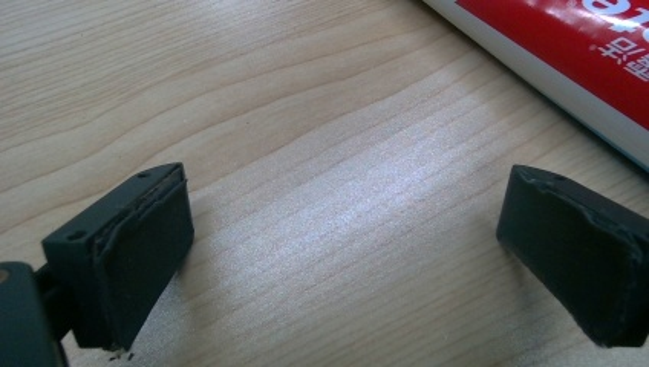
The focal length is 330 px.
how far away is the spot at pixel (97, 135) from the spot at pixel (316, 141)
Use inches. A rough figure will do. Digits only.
3

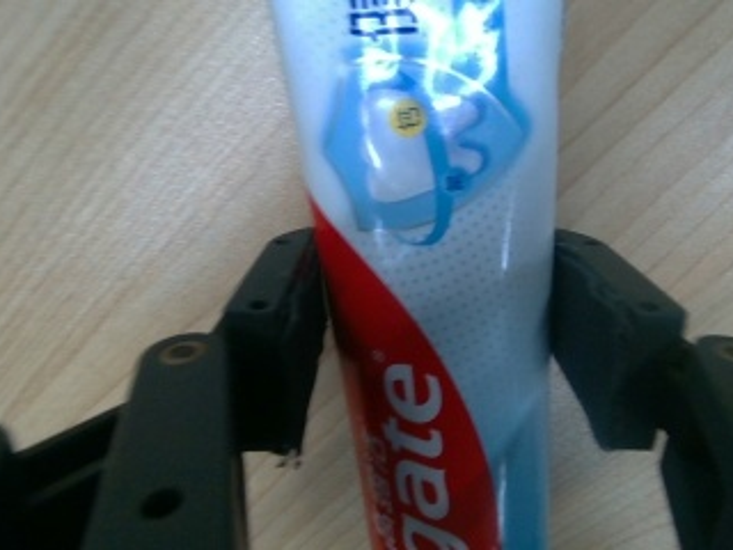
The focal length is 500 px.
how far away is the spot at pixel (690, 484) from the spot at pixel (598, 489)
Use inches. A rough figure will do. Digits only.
3

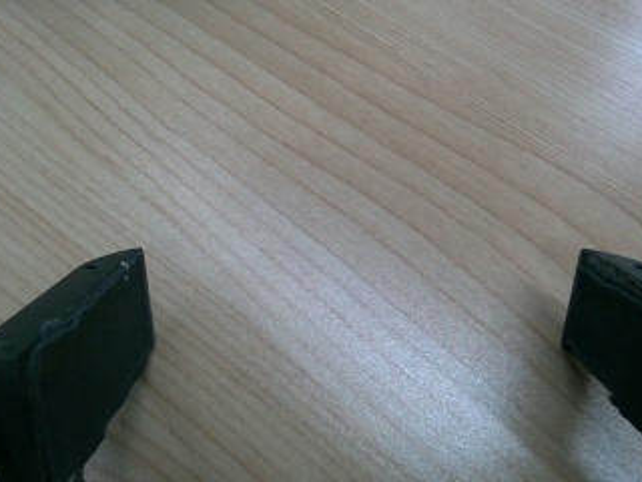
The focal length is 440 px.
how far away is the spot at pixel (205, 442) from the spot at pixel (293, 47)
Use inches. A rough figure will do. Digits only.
5

